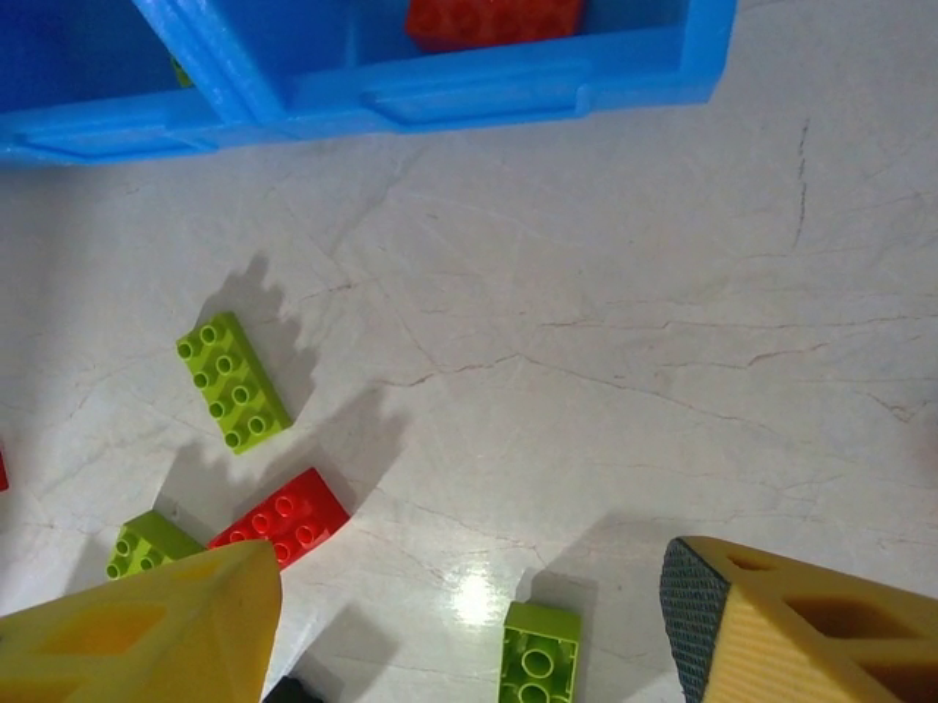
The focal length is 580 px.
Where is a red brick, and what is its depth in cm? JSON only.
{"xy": [286, 520], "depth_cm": 26.3}
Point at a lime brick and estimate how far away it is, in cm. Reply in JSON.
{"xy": [232, 381], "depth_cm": 27.2}
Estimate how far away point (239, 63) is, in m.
0.179
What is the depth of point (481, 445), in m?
0.255
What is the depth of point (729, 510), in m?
0.231
